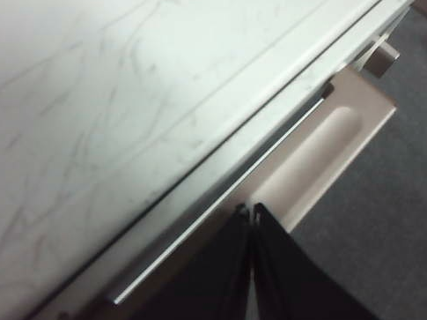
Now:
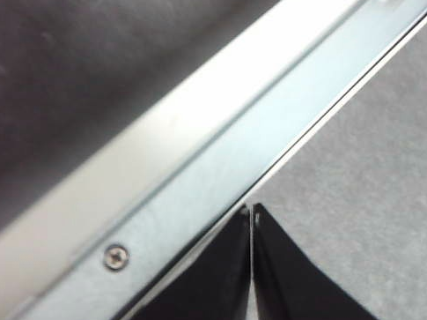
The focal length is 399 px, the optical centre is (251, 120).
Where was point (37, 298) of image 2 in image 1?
out of view
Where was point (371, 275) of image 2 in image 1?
out of view
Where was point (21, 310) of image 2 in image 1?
out of view
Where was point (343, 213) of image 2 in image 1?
out of view
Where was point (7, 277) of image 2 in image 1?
out of view
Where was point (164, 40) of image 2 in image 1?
hidden
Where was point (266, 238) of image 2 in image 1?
on the gripper
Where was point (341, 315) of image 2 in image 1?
on the gripper
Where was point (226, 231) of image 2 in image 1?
on the gripper
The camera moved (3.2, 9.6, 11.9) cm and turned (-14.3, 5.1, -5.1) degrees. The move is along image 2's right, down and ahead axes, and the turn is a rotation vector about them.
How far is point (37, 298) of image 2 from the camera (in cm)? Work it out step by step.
In image 1: out of view, so can't triangulate
Estimated depth ≈ 11.0 cm
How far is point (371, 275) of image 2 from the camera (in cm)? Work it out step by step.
In image 1: out of view, so can't triangulate
Estimated depth ≈ 20.9 cm
